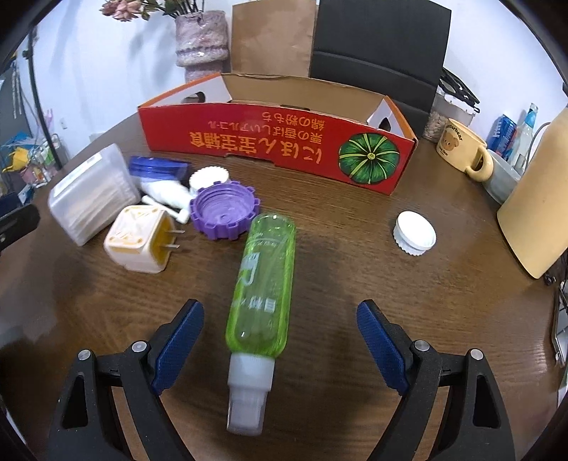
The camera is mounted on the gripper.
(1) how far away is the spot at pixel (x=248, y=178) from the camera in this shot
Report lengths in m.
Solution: 0.210 m
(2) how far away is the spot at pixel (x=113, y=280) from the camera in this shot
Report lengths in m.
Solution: 0.131 m
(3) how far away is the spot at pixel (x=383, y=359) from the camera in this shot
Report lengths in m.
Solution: 0.075 m
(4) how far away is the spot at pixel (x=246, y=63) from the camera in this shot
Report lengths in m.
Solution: 0.378 m
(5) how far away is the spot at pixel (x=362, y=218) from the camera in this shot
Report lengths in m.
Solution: 0.185 m
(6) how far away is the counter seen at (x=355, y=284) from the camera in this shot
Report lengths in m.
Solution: 0.145 m
